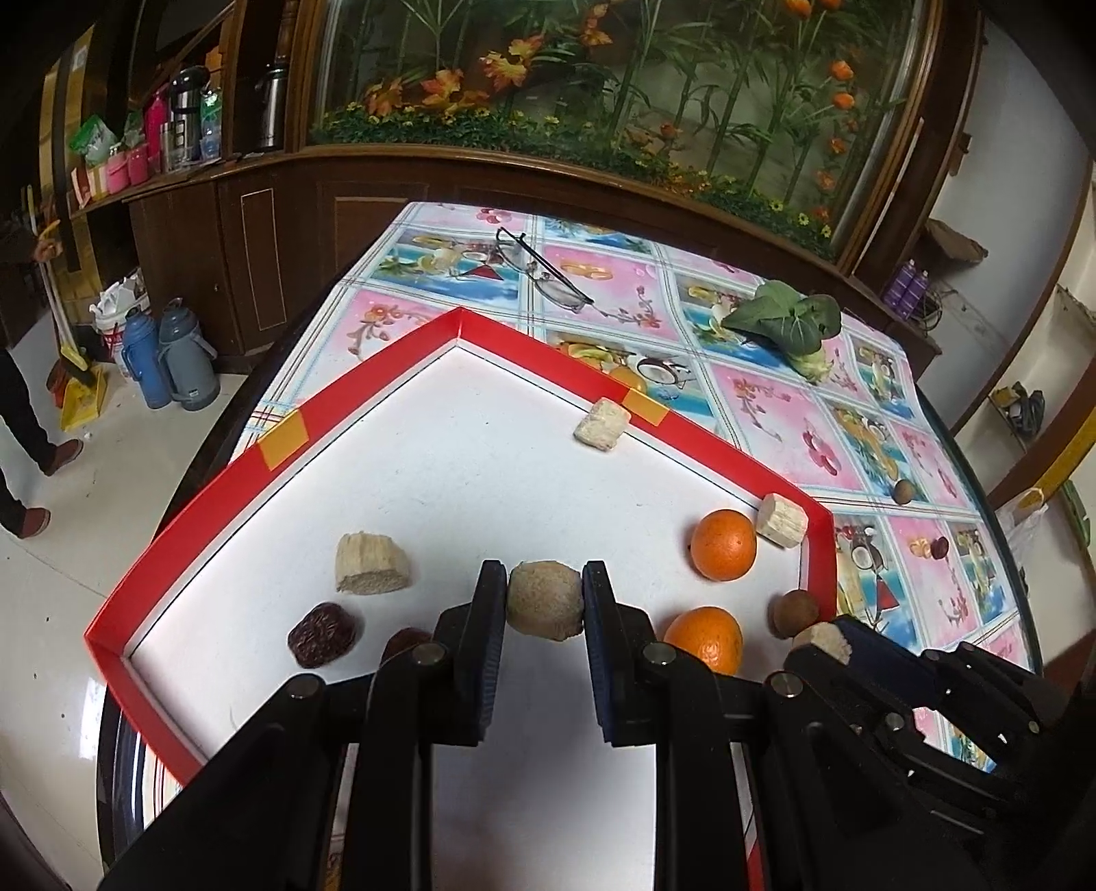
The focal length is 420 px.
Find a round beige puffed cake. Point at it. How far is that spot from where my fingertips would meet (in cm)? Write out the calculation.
Where the fingertips would meet: at (542, 574), depth ~ 13.1 cm
Round beige puffed cake: at (545, 604), depth ~ 10.7 cm
Ahead = object depth - fingertip depth = 10.7 - 13.1 = -2.4 cm
Right of the fingertips ~ 0.1 cm
Down from the fingertips ~ 0.2 cm
Distance = sqrt(ahead**2 + right**2 + down**2) = sqrt((-2.4)**2 + 0.1**2 + 0.2**2) = 2.4 cm
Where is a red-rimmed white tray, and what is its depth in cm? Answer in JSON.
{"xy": [384, 357], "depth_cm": 18.9}
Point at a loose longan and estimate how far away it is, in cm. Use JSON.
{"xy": [905, 491], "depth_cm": 26.2}
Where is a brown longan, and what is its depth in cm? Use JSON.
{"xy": [795, 612], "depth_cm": 16.1}
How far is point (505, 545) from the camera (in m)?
0.17
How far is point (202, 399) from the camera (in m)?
1.00
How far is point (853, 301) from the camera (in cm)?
105.1
